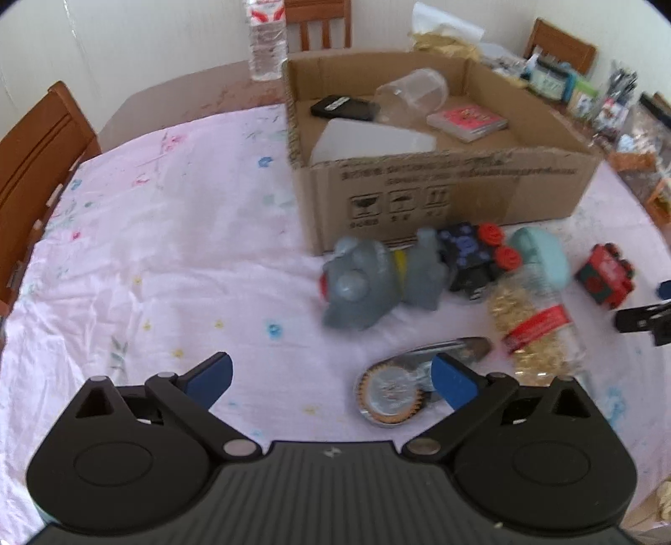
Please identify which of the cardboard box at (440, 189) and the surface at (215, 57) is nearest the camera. I'd say the cardboard box at (440, 189).
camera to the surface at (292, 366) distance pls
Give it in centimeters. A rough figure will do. The depth is 18 cm.
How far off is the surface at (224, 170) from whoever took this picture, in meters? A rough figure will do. Looks like 0.28 m.
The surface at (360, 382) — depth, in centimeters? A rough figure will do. 16 cm.
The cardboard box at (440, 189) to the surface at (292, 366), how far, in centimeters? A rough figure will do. About 14 cm, straight-line.
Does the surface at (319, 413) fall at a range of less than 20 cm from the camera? Yes.
